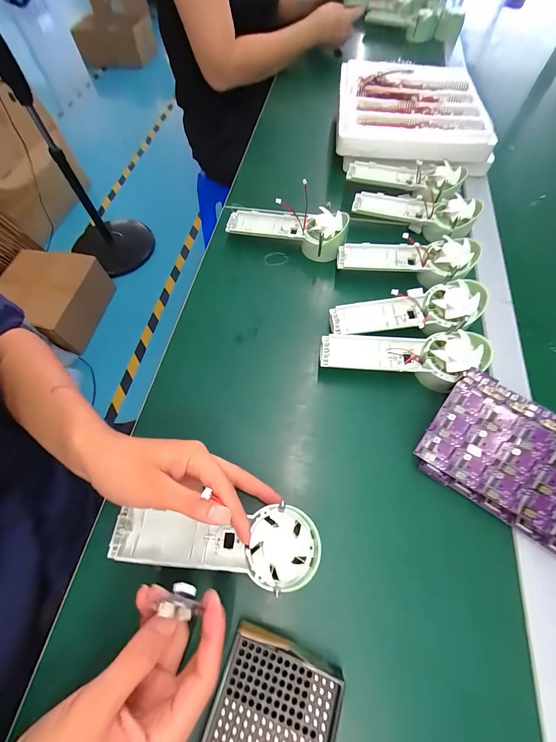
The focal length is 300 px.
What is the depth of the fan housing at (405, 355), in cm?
34.8
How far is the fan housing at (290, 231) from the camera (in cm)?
46.0
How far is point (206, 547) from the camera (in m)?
0.26
